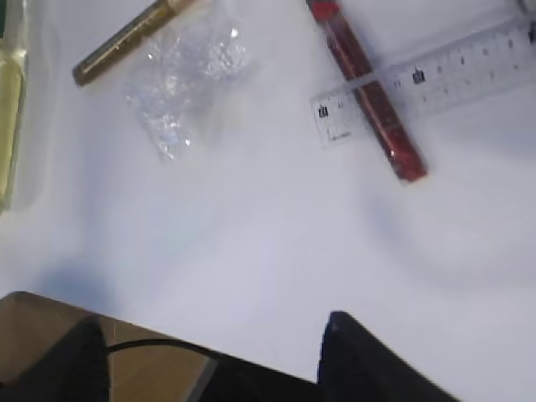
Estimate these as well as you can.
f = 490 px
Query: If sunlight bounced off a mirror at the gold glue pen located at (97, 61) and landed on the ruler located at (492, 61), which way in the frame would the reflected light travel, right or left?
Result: right
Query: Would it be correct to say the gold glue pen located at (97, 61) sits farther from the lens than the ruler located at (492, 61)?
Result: yes
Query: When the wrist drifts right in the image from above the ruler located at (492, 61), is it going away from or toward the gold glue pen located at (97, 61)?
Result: away from
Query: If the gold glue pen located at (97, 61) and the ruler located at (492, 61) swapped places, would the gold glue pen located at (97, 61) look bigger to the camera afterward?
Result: yes
